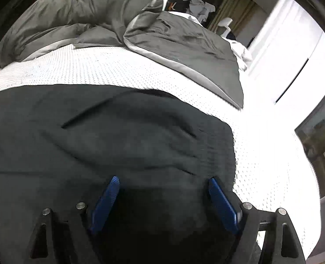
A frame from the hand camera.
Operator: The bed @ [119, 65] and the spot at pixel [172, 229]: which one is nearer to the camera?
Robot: spot at pixel [172, 229]
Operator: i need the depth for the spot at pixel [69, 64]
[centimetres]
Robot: 28.0
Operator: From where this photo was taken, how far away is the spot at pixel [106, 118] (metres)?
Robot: 0.156
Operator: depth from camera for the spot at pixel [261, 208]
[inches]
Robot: 5.9
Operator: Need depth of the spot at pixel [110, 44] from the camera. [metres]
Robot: 0.432
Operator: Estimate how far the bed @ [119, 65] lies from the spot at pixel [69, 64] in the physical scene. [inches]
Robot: 6.1
